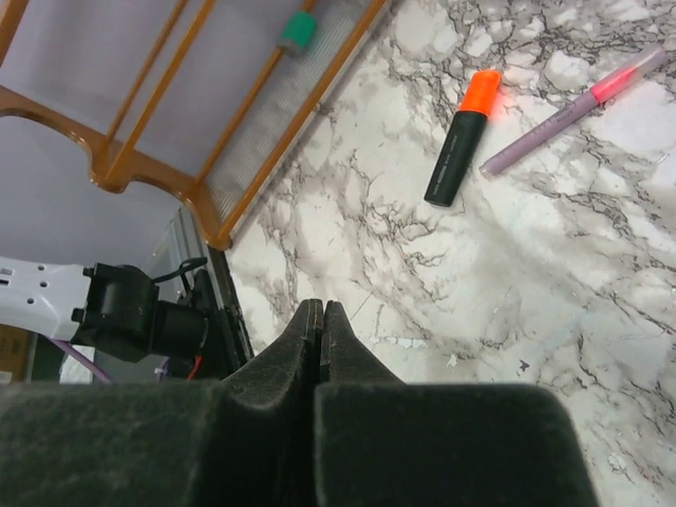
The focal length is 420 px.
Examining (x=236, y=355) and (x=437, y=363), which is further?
(x=236, y=355)

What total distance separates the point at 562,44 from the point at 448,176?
0.121 m

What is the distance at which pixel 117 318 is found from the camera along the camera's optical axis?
41.0 centimetres

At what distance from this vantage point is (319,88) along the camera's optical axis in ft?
1.539

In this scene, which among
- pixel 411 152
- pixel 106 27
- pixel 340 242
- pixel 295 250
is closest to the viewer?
pixel 411 152

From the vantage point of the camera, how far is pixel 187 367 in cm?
50.7

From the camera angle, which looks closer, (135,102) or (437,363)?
(437,363)

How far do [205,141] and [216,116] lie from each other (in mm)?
41

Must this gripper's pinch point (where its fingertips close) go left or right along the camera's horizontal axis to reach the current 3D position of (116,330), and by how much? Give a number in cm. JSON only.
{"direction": "left", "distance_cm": 21.8}

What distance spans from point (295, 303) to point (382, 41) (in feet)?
0.987

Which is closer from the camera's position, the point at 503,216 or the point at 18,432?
the point at 18,432

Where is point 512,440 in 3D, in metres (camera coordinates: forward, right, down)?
(0.031, 0.013, 0.014)

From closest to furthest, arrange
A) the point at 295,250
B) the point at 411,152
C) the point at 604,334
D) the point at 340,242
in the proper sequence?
the point at 604,334
the point at 411,152
the point at 340,242
the point at 295,250

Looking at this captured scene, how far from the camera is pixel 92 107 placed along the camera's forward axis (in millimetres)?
551

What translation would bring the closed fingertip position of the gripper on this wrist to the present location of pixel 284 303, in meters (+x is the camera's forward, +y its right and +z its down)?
(0.274, -0.052, 0.029)

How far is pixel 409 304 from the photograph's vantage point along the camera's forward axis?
31.4 cm

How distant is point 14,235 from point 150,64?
357 millimetres

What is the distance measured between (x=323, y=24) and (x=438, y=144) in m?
0.315

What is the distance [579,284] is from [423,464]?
0.798ft

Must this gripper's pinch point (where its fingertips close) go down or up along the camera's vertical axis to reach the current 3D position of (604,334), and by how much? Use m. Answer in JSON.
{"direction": "down", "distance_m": 0.022}

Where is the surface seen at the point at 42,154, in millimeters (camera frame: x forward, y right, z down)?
(587, -429, -146)

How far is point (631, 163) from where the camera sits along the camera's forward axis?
0.236 m

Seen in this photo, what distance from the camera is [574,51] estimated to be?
0.285 meters

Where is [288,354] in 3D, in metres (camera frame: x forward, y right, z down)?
(0.093, -0.012, 0.022)

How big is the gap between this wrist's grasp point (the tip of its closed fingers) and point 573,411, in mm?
159

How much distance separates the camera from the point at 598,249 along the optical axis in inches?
9.20

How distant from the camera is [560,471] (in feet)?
0.096
